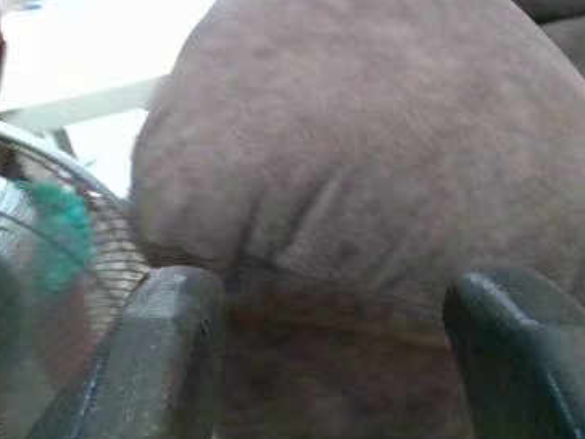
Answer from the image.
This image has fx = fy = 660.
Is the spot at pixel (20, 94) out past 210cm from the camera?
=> no
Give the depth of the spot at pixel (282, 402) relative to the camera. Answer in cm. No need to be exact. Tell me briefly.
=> That's 37cm.
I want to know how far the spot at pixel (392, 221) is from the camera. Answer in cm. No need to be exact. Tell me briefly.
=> Estimated at 25cm.
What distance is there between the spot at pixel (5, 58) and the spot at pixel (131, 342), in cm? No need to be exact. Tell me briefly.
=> Best guess: 108cm.
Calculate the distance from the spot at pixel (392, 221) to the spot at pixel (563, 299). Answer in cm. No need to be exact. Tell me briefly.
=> 17cm or so.
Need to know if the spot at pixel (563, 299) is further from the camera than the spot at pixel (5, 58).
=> no
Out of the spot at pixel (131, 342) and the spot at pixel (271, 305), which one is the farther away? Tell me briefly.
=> the spot at pixel (271, 305)
